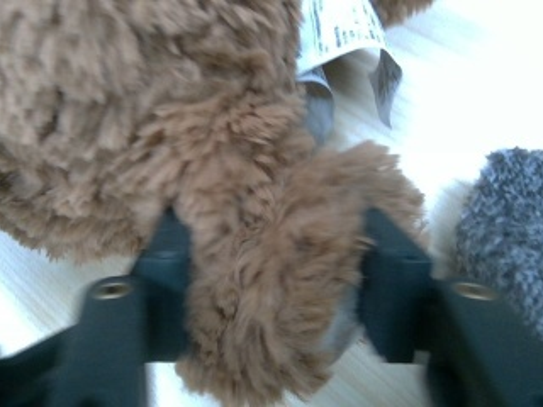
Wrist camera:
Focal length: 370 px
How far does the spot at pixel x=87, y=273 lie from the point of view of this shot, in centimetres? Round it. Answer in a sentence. The depth is 16 centimeters.
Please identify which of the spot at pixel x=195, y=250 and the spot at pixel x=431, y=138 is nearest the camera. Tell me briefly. Should be the spot at pixel x=195, y=250.
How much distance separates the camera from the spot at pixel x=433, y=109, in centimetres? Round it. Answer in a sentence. It's 18 centimeters away.
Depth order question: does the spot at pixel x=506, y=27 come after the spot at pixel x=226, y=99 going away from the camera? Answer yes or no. Yes.
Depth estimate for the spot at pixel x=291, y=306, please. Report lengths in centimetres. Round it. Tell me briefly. Looks like 8 centimeters.
